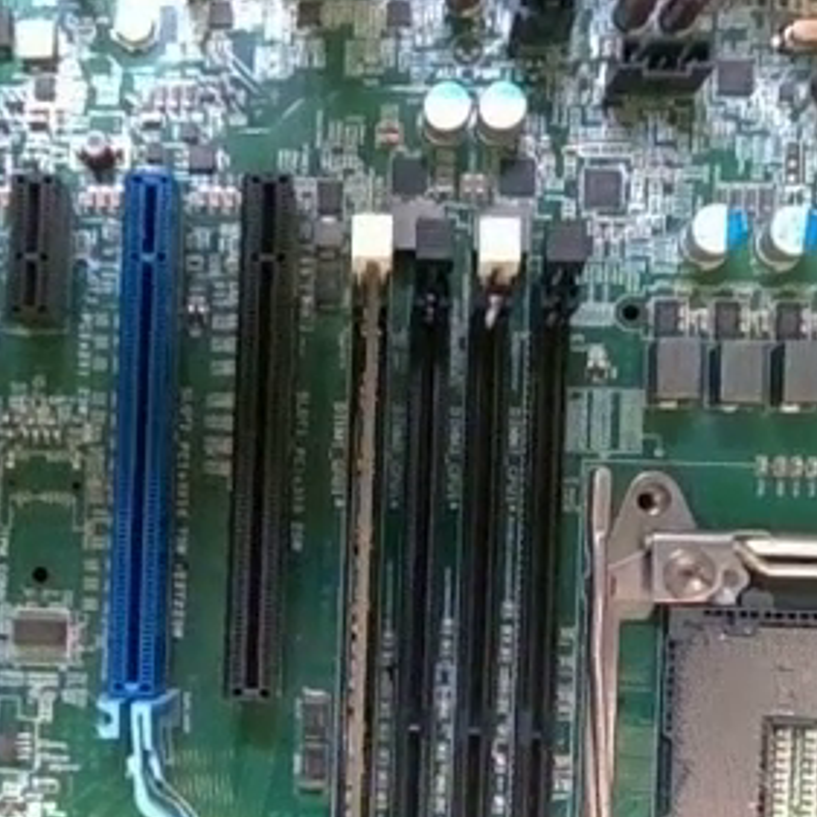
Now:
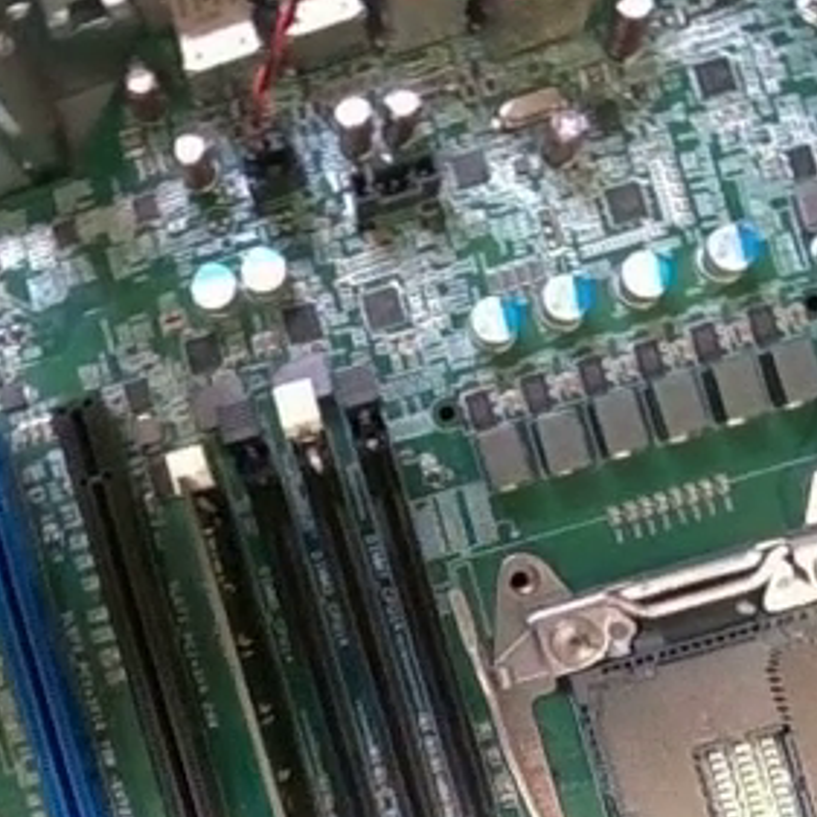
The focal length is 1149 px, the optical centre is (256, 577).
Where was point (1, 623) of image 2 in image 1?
[122, 375]
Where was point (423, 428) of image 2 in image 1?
[602, 320]
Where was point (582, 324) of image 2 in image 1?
[797, 266]
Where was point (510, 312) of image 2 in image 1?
[733, 228]
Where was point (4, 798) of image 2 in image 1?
[63, 553]
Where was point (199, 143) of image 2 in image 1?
out of view
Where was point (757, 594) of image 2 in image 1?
out of view
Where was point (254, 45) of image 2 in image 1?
out of view
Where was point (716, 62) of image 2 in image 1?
out of view
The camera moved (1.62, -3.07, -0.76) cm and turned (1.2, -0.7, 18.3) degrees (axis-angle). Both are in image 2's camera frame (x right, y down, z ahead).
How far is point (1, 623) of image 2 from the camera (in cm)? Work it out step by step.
Same point in image 1: (122, 375)
Lens distortion: small
Without the rotation = (122, 375) rotated by (-1.2, 0.7, -18.3) degrees = (84, 449)
Disparity in y = 449 - 623 = -174 px
Pixels from centre = 449 - 577 = -128 px
Depth = (focal length * move down - pixels from centre * move ahead) / disparity = (1149 * (-3.07) - (-128) * (-0.76)) / (-174) = (-3527.43 - 97.28) / (-174) = -3624.71 / (-174) = 20.8 cm
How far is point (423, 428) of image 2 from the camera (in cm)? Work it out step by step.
Same point in image 1: (602, 320)
Lens distortion: small
Without the rotation = (602, 320) rotated by (-1.2, 0.7, -18.3) degrees = (521, 247)
Disparity in y = 247 - 428 = -181 px
Pixels from centre = 247 - 577 = -330 px
Depth = (focal length * move down - pixels from centre * move ahead) / disparity = (1149 * (-3.07) - (-330) * (-0.76)) / (-181) = (-3527.43 - 250.8) / (-181) = -3778.23 / (-181) = 20.9 cm
